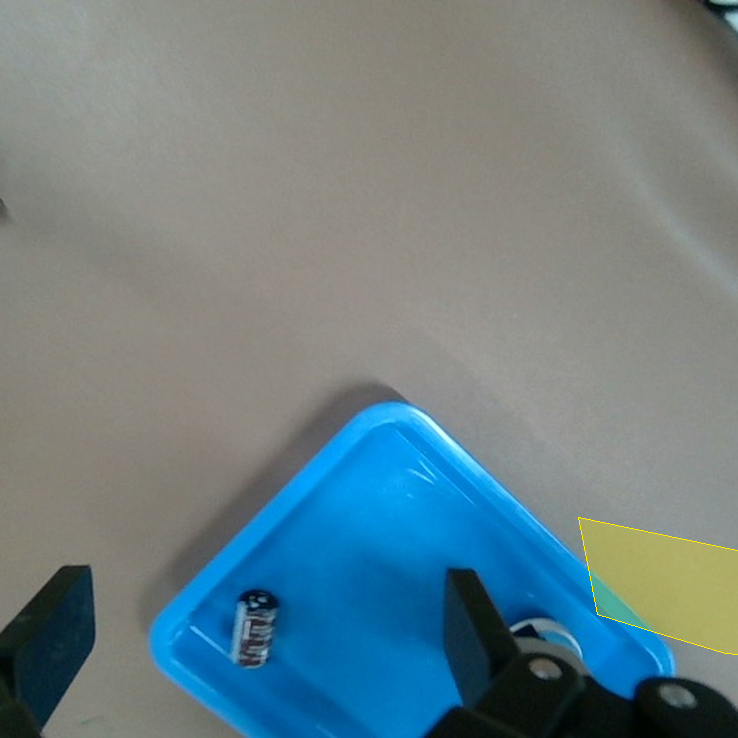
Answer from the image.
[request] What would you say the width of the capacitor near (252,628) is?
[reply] 27 millimetres
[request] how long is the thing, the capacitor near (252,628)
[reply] 54 millimetres
